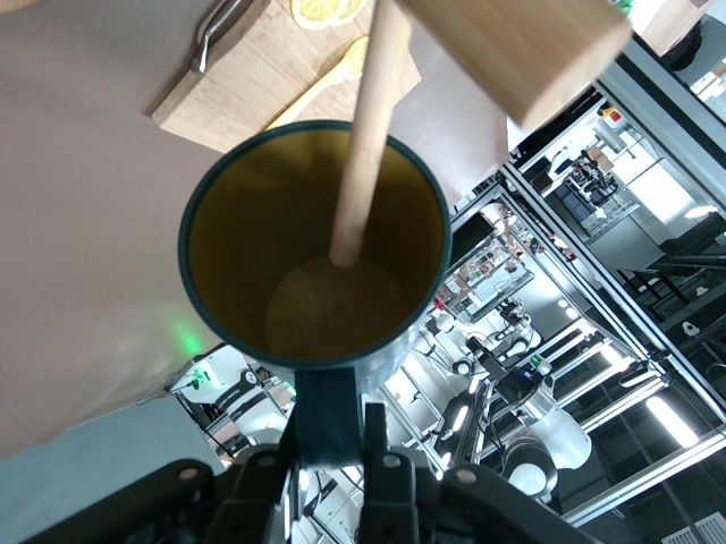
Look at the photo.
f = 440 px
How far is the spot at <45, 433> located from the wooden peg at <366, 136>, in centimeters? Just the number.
105.8
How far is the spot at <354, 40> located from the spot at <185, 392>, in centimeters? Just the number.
103.9
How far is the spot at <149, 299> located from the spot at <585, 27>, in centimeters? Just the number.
74.6
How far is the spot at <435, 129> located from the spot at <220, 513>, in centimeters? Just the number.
91.2
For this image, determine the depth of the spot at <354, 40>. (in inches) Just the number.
19.0
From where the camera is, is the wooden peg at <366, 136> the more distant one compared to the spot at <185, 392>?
Nope.
